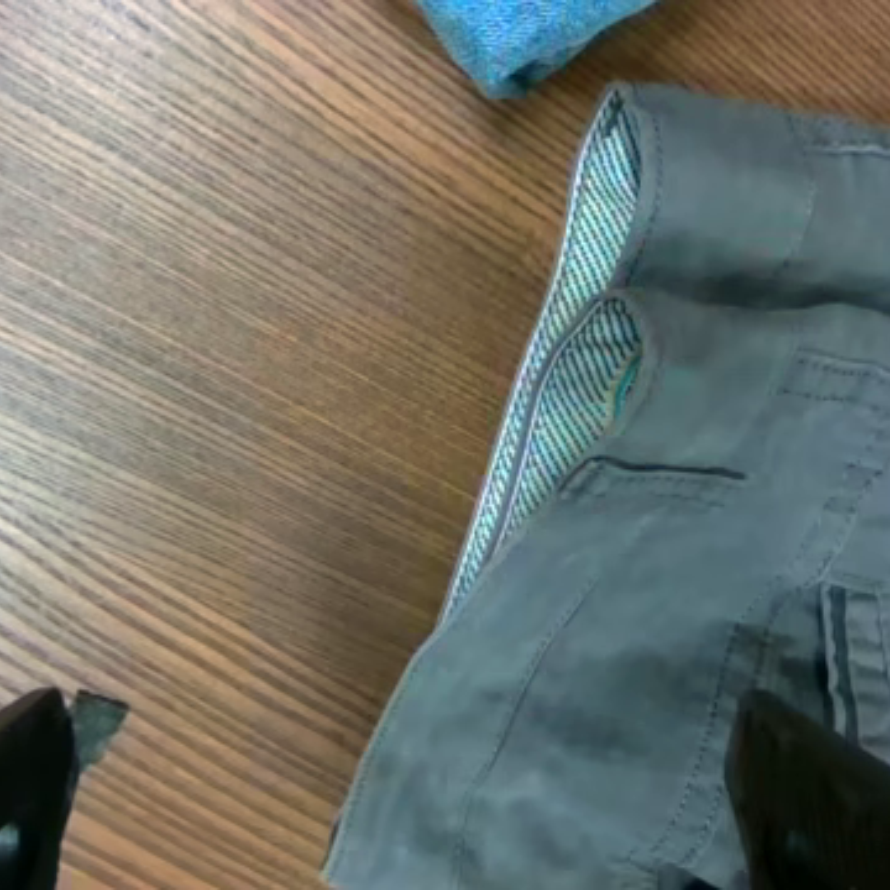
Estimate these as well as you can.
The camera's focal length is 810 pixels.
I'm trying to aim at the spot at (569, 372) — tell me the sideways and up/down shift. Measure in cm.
3.9 centimetres right and 0.2 centimetres up in the gripper frame.

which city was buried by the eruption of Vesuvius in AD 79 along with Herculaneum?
Pompeii was buried in that eruption.

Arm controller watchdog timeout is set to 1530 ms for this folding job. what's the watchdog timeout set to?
1530 ms

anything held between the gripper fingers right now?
nothing visible between them

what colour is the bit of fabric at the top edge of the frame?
It's bright blue.

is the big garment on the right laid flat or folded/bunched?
It's partly folded over, with a couple of raised folds showing the inside of the fabric.

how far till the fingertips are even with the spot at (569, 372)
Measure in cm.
About 11.3 centimetres.

